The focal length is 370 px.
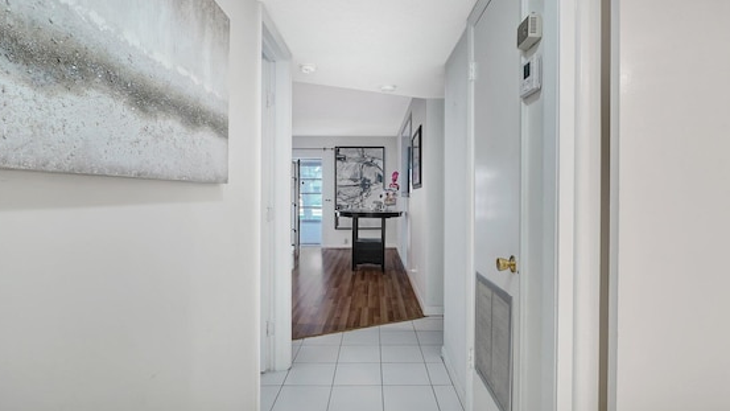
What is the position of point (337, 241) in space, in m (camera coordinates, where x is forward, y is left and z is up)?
(7.55, 0.55, -0.71)

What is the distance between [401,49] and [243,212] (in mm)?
1460

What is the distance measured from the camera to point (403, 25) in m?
1.98

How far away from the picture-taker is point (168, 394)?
1036mm

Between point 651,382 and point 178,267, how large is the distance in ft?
4.26

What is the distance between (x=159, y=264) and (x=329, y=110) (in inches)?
174

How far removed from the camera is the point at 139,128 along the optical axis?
83 cm

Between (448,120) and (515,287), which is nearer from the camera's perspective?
(515,287)

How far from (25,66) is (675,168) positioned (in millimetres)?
1327

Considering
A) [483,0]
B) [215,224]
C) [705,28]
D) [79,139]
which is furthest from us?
[483,0]

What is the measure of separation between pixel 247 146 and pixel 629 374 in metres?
1.54

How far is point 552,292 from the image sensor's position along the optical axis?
1.01 m

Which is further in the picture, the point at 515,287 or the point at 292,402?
the point at 292,402

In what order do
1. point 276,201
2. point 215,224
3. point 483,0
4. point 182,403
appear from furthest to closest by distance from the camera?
point 276,201 → point 483,0 → point 215,224 → point 182,403

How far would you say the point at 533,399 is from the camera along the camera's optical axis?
1.17 meters

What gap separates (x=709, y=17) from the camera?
88 cm

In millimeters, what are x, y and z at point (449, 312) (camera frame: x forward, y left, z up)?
(2484, -574, -719)

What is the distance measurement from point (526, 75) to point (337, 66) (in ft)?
5.76

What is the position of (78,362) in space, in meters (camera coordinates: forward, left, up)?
(0.75, 0.55, -0.30)

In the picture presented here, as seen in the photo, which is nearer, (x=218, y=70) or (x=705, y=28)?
(x=705, y=28)

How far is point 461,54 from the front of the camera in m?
2.15

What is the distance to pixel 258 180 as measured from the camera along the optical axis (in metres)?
1.77

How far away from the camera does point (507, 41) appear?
1.37 metres
